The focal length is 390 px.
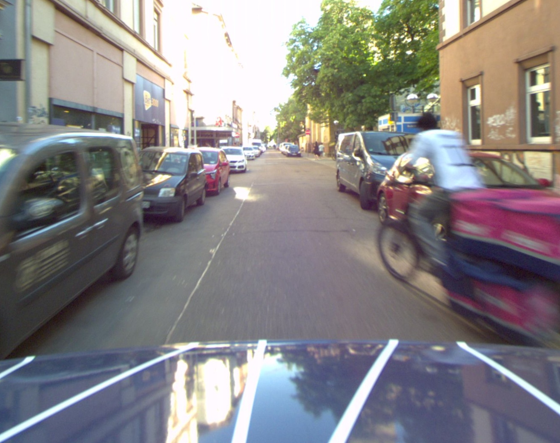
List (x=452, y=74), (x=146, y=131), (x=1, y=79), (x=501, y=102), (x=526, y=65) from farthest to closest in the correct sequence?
(x=146, y=131), (x=452, y=74), (x=501, y=102), (x=526, y=65), (x=1, y=79)

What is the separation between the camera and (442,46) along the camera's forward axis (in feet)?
44.3

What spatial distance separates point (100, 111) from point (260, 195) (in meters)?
5.72

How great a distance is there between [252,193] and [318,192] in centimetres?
229

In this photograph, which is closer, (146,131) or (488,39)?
(488,39)

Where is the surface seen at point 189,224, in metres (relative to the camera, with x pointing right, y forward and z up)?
(-2.03, 8.62, -0.03)

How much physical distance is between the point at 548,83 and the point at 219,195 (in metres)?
9.64

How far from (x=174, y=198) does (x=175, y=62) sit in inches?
620

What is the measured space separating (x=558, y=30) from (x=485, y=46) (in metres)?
2.98

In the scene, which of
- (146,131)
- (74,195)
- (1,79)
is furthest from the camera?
(146,131)

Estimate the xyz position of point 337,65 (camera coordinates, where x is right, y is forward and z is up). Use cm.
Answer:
(351, 2271, 957)

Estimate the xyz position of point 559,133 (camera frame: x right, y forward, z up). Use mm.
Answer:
(6150, 8654, 1970)

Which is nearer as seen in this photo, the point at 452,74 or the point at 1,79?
the point at 1,79

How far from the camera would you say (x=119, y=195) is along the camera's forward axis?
432cm

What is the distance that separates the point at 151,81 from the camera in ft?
53.1

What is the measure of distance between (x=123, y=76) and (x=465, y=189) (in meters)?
13.0

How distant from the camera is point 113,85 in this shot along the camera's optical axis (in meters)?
12.2

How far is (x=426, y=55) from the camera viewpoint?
21459 millimetres

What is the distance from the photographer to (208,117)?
121 ft

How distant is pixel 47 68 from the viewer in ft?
27.6

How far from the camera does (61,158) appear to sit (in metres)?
3.27

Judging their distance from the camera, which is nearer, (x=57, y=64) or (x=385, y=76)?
(x=57, y=64)

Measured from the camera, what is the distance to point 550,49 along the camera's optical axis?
8.50 meters
